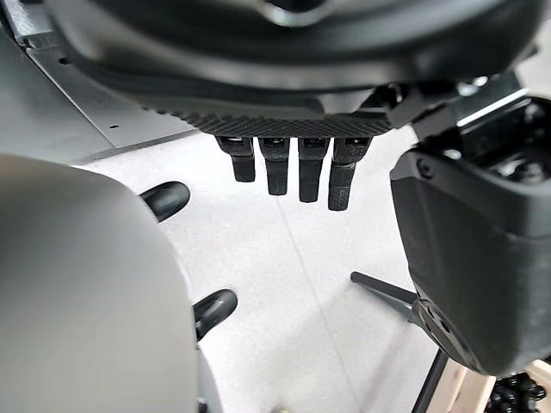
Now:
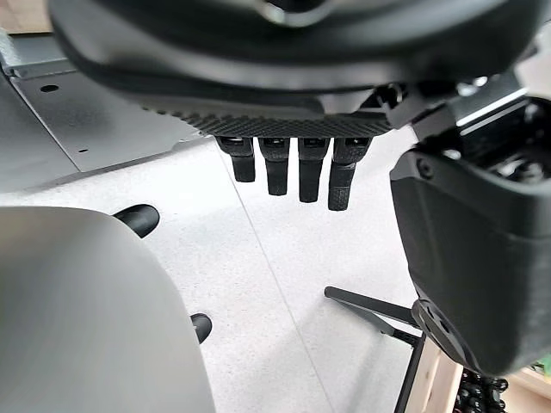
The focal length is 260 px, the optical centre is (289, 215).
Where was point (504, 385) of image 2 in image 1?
[542, 392]
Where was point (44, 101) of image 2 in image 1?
[65, 74]
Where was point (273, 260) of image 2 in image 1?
[300, 241]
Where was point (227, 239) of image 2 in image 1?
[255, 219]
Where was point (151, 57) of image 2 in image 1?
on the gripper
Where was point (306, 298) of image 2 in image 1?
[332, 282]
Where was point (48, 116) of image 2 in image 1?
[73, 91]
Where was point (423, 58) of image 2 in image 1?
on the gripper
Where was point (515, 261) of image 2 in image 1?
on the gripper
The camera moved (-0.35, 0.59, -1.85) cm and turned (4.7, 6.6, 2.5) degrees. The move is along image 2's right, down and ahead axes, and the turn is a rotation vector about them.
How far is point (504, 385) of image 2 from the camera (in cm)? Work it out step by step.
In image 1: (542, 392)
Lens distortion: too large to triangulate
Estimated depth ≈ 40.8 cm
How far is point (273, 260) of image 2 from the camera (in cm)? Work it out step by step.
In image 1: (300, 241)
Lens distortion: small
Corrected for the turn = (300, 241) rotated by (-4.7, -6.6, -2.5) degrees = (272, 263)
Disparity in y = 263 − 260 = 3 px, too small to triangulate
Estimated depth ≈ 67.4 cm
